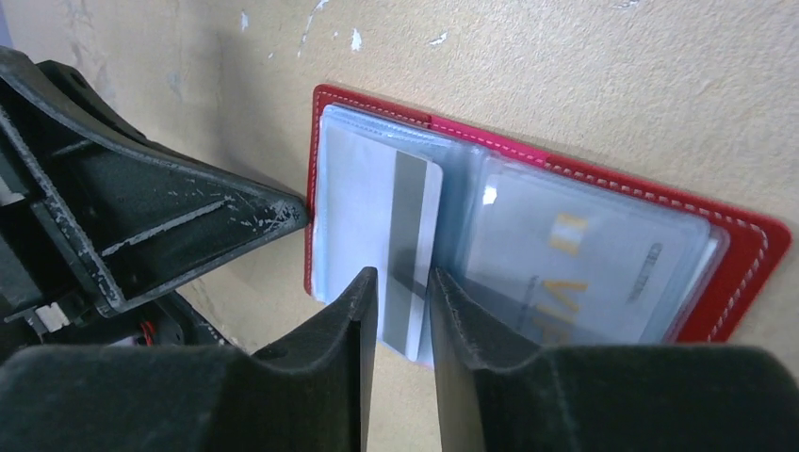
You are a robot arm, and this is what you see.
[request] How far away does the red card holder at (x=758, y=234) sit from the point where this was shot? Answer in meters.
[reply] Roughly 0.096 m.
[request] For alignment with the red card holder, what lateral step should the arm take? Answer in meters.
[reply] Right: 0.085 m.
